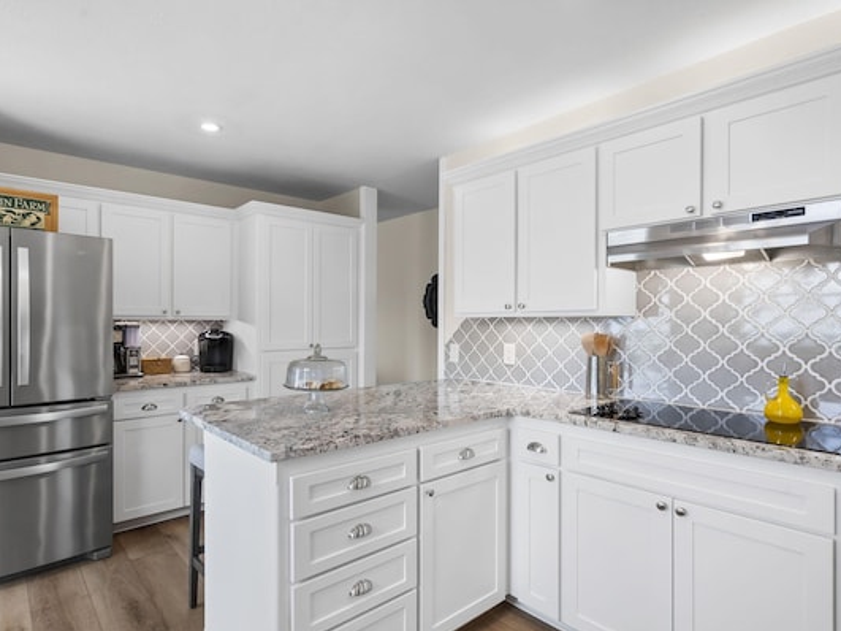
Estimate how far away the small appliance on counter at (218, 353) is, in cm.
378.7
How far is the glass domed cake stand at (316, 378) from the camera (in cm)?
195.8
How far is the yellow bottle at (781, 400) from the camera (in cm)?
182.1
